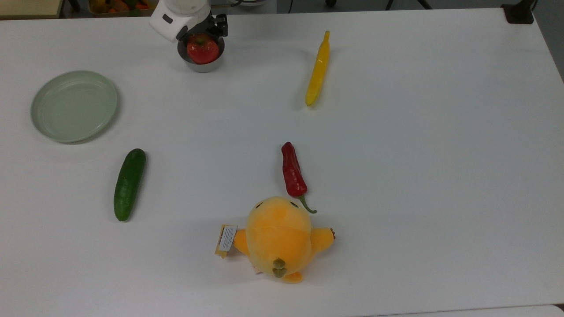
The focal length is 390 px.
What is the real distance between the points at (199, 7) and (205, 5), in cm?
1.4
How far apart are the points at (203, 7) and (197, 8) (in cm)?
1.6
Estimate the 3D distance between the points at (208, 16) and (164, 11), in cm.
9.7
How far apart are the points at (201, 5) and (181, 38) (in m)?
0.188
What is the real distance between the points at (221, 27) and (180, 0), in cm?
19.5
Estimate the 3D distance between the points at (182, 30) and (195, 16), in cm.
3.7
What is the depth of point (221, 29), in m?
0.901
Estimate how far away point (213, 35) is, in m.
0.910
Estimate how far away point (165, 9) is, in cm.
75.7
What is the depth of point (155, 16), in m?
0.762
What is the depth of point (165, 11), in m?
0.758
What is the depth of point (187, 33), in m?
0.886
